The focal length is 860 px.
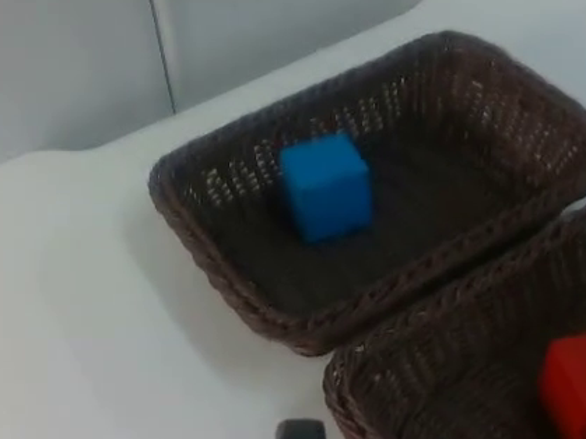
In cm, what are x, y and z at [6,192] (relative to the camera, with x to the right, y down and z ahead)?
(-23.1, -2.2, 69.2)

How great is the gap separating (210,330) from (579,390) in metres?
0.243

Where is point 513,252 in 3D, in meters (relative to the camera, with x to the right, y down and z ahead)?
(0.137, 0.021, 0.537)

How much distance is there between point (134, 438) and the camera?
1.746ft

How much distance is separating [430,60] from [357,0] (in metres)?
0.175

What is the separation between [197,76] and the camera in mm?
775

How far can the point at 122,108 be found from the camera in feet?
2.465

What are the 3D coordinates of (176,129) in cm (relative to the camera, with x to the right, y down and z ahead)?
(-9.9, -7.7, 73.5)

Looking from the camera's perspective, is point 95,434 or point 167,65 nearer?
point 95,434

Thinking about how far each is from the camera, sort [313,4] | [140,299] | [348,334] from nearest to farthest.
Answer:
[348,334], [140,299], [313,4]

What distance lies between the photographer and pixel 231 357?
1.870 feet

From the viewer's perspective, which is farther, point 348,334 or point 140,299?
point 140,299

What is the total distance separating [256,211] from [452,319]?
0.183 metres

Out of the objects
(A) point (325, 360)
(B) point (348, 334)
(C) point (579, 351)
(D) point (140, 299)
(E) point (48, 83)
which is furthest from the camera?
(E) point (48, 83)

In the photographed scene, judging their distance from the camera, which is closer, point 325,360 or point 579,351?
point 579,351

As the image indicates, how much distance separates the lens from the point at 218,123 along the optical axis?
73.6cm

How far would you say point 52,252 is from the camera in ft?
2.115

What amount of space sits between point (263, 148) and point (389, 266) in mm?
128

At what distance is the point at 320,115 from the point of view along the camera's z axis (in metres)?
0.646

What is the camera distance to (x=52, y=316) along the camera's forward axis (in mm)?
602

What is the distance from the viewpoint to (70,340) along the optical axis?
58.7 cm

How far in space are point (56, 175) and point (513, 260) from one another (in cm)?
37.6

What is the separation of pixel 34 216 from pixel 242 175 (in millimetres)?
174
